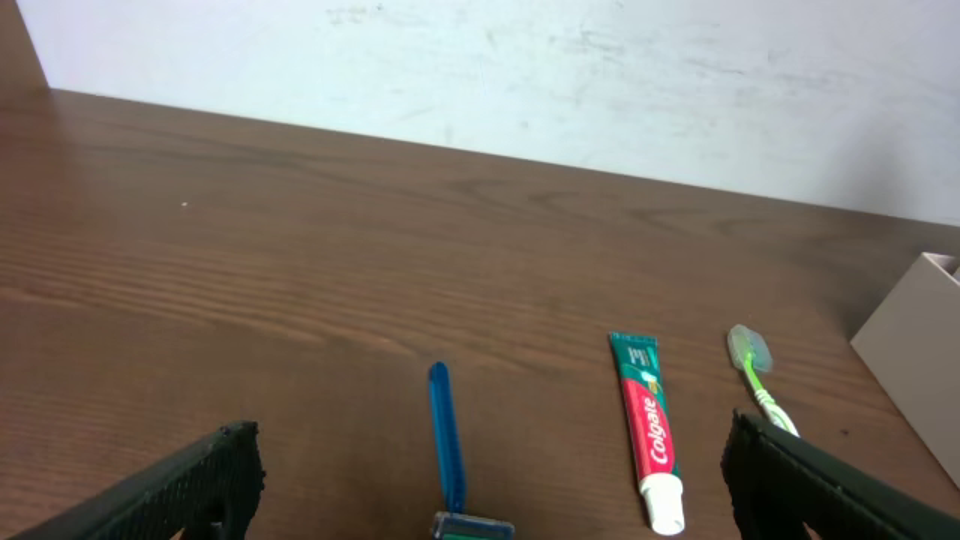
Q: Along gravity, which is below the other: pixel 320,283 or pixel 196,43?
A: It's pixel 320,283.
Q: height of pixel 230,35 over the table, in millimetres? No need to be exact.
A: It's 93 mm up.
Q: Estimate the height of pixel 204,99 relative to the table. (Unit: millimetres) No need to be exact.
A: Its height is 16 mm.
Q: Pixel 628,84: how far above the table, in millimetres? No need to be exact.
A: It's 108 mm up.
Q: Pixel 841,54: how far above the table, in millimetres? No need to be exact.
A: Its height is 172 mm.
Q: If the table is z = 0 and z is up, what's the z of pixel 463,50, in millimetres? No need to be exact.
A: Its height is 115 mm.
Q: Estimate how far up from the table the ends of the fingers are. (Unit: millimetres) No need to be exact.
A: The drop is 158 mm.
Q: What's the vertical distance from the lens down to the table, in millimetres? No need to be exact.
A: The camera is at 241 mm.
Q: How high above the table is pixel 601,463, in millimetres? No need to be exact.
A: It's 0 mm up.
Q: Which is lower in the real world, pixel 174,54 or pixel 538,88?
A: Pixel 174,54 is lower.
